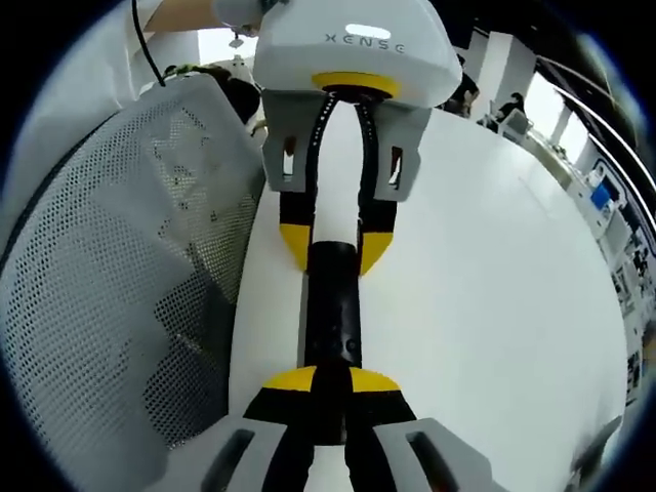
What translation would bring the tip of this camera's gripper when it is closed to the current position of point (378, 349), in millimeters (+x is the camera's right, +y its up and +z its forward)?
(25, -7, 18)

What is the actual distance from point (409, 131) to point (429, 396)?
0.575ft

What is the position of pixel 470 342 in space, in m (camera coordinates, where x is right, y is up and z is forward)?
(0.122, -0.069, 0.148)

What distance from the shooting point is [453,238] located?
21.1cm

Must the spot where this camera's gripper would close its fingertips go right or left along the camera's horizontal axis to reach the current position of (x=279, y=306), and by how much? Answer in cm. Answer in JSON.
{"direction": "left", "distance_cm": 4.9}

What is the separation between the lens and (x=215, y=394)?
124mm

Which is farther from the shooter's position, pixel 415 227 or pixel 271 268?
pixel 415 227

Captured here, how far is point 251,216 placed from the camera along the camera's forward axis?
0.218 metres

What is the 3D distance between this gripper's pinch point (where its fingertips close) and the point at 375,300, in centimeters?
5.3

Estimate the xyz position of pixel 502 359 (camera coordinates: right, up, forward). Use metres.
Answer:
(0.162, -0.090, 0.138)

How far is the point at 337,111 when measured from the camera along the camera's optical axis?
1.327ft

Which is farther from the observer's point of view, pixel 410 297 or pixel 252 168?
pixel 252 168

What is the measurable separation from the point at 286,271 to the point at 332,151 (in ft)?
0.681

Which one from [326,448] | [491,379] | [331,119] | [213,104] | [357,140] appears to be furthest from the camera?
[331,119]

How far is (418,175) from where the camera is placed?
273mm

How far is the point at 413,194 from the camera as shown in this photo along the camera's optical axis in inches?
9.68

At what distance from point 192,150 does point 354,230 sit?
171mm

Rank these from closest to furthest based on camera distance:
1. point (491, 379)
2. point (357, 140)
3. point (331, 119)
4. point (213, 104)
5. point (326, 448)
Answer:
1. point (326, 448)
2. point (491, 379)
3. point (213, 104)
4. point (357, 140)
5. point (331, 119)

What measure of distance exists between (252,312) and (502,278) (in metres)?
0.258

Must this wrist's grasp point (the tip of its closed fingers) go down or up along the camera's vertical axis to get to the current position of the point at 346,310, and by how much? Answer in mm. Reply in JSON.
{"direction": "up", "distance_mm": 23}

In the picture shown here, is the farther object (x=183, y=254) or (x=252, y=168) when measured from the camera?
(x=252, y=168)

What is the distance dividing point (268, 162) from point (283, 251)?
87 millimetres

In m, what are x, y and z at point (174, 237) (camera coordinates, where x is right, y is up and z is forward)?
(-0.111, 0.018, 0.127)

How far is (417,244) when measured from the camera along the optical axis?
202mm

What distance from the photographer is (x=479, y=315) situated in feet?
0.534

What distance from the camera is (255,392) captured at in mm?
122

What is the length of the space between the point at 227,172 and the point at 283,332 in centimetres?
16.3
